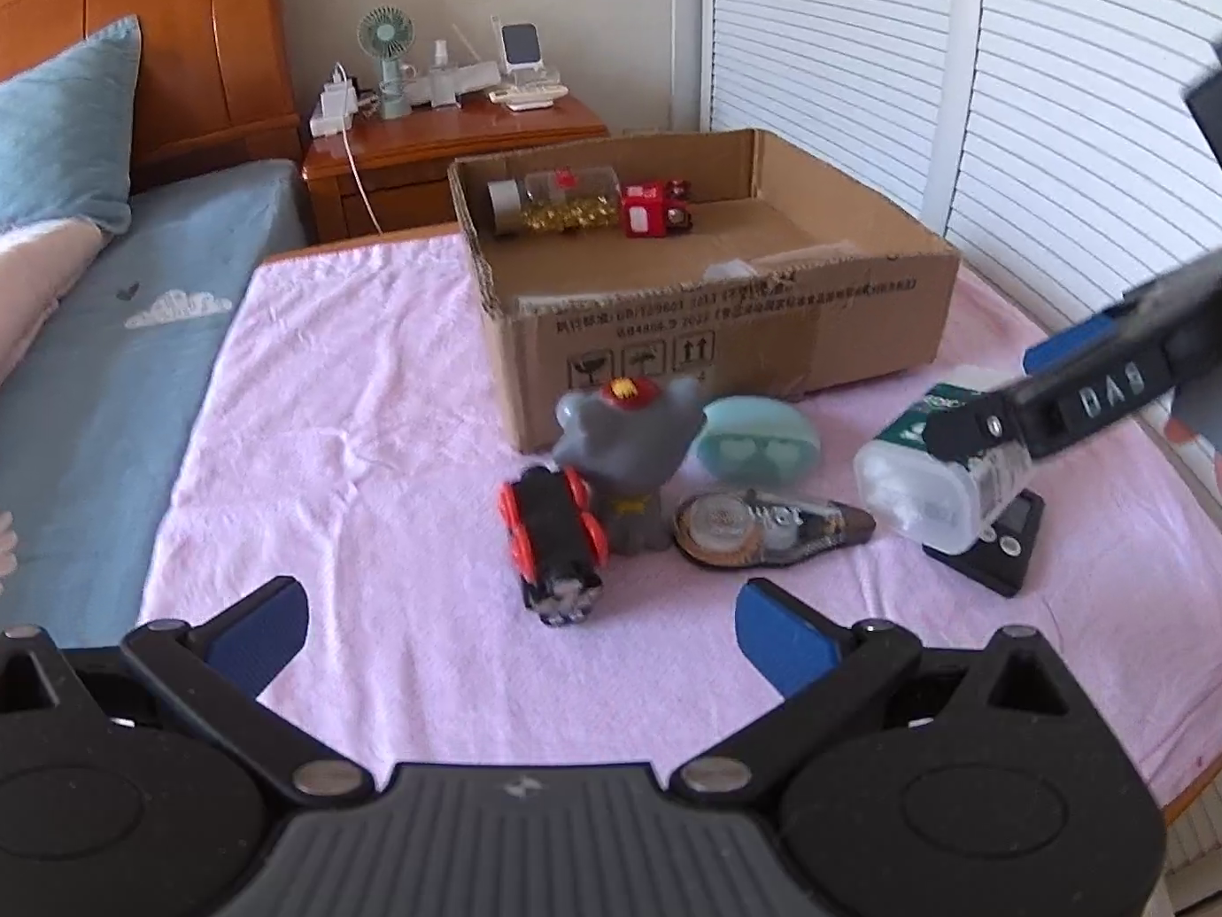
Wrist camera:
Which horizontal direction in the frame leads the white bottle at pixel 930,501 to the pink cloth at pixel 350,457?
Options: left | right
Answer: left
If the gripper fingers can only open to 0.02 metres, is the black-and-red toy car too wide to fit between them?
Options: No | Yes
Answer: Yes
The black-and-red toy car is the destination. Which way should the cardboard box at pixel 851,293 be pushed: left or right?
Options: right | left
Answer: left
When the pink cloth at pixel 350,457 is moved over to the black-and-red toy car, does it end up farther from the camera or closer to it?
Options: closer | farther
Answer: closer
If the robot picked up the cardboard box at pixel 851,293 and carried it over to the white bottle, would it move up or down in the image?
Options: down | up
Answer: down
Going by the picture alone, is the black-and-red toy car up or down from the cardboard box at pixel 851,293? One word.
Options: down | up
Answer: down
